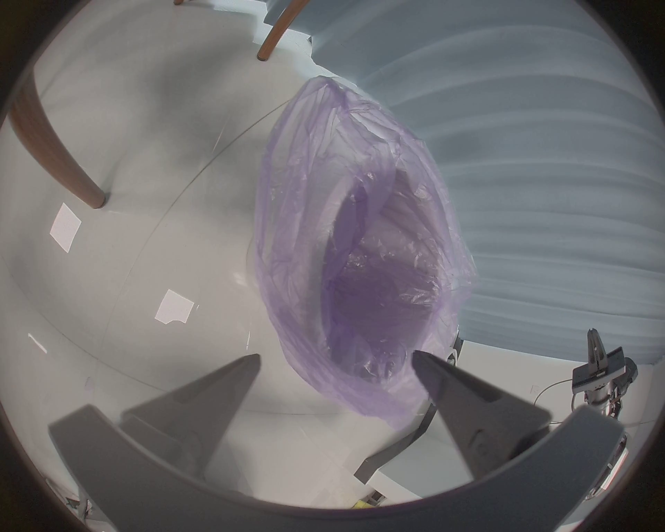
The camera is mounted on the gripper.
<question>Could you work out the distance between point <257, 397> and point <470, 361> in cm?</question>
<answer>201.1 centimetres</answer>
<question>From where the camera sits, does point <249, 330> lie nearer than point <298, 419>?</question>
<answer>Yes</answer>
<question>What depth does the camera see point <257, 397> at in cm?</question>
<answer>32.1 centimetres</answer>
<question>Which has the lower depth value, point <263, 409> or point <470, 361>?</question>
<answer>Point <263, 409></answer>
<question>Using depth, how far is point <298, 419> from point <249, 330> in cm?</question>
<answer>31.6 centimetres</answer>
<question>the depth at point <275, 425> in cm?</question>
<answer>34.9 centimetres</answer>
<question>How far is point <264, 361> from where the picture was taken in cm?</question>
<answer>33.4 centimetres</answer>
